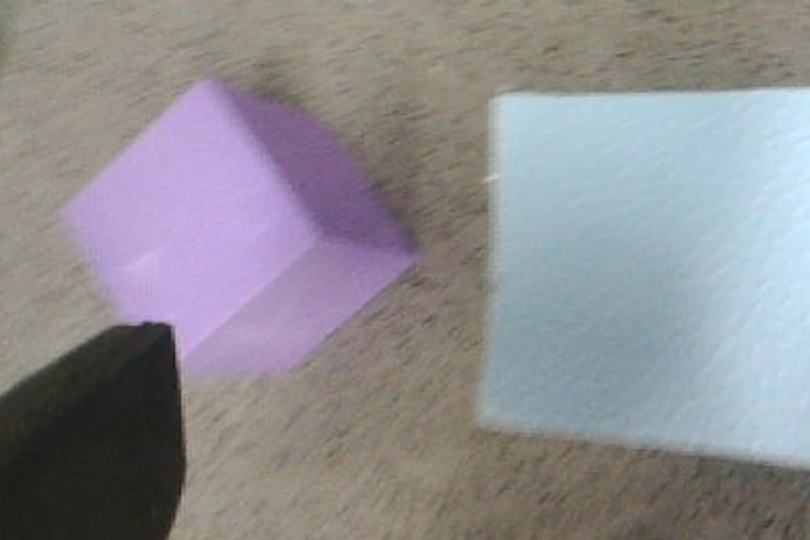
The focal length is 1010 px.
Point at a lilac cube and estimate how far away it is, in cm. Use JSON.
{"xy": [233, 227], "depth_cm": 26.5}
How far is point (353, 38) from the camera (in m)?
0.335
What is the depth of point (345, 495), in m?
0.305
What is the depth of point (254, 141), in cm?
26.9
